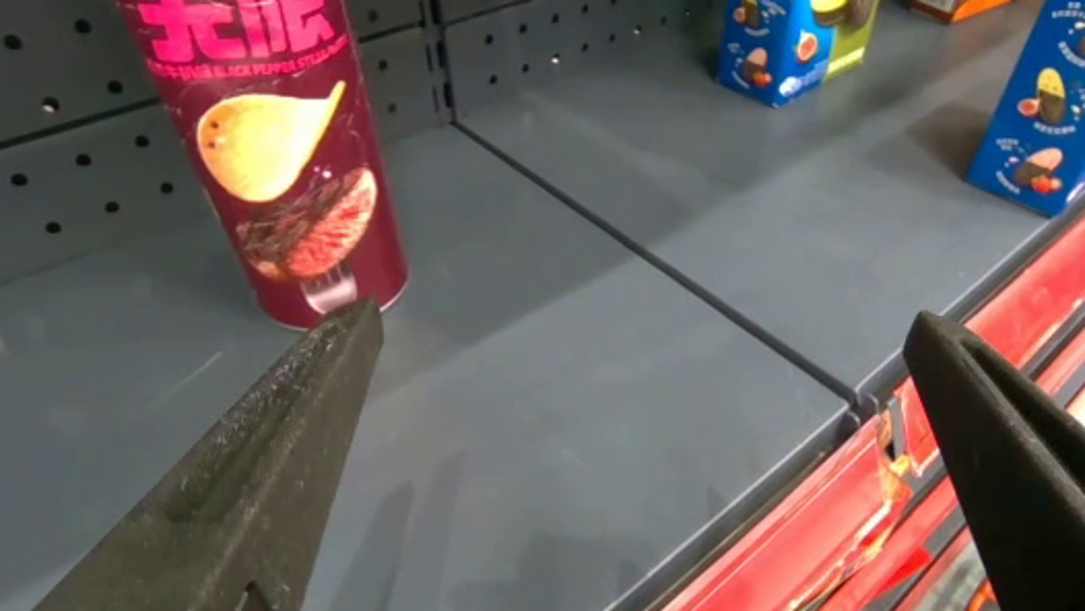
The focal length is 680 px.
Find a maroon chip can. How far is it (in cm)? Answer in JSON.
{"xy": [248, 46], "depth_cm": 17.5}
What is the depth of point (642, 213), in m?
0.291
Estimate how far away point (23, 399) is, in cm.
22.1
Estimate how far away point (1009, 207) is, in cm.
29.7
